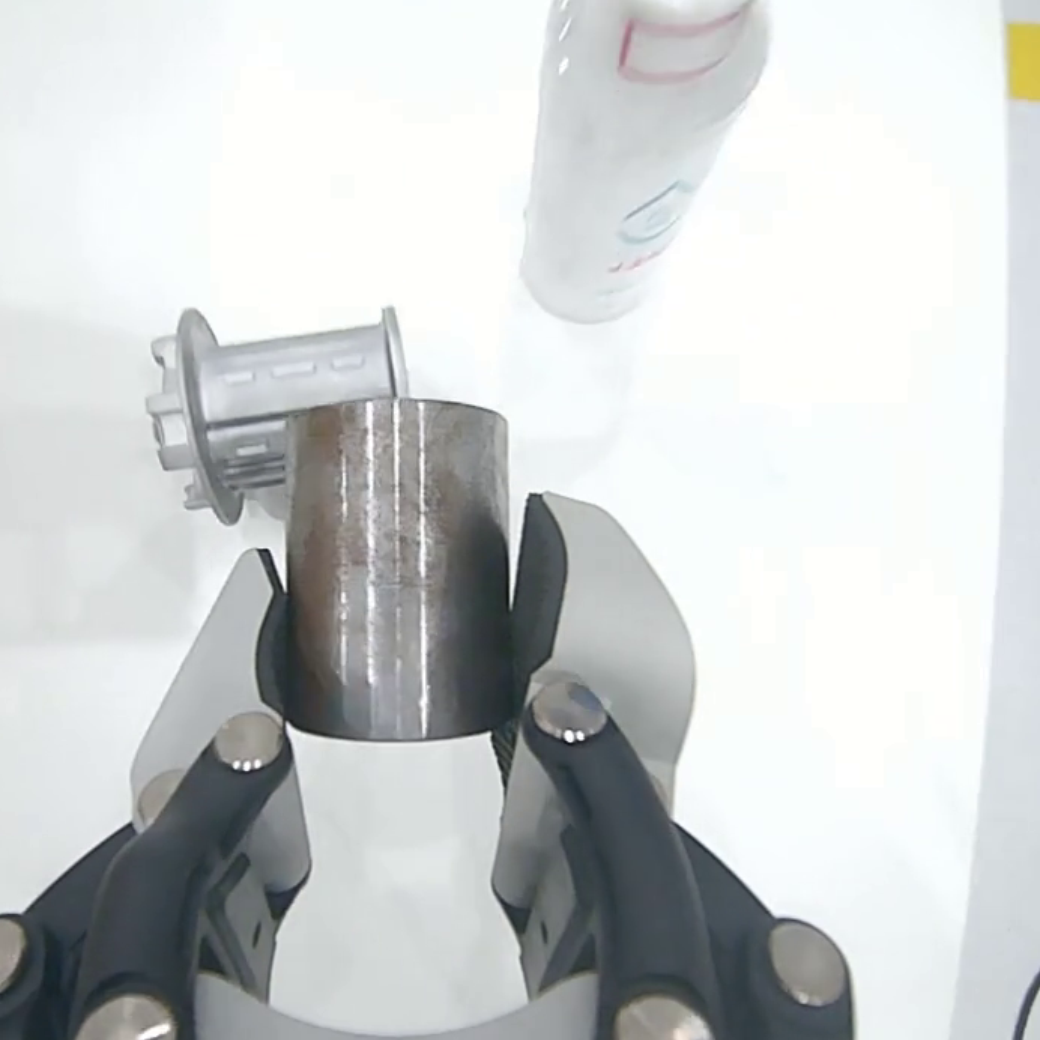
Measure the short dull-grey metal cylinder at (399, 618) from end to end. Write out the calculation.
Real size ≈ 5.0 cm
Edge pixels: (399, 400), (399, 740)
Size in the image = 740 − 400 = 340 px
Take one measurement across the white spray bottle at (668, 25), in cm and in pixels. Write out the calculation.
Real size ≈ 3.6 cm
Edge pixels: (552, 11), (767, 37)
Size in the image = √((767 − 552)² + (37 − 11)²) = 217 px
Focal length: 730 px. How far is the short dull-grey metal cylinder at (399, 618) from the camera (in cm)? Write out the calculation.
Depth = focal length × real size / size in the image = 730 × 5.0 / 340 = 10.7 cm
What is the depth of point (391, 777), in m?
0.221
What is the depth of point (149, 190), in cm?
23.5
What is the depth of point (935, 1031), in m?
0.203
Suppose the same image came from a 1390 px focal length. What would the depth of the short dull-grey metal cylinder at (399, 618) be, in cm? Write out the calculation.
Depth = focal length × real size / size in the image = 1390 × 5.0 / 340 = 20.4 cm
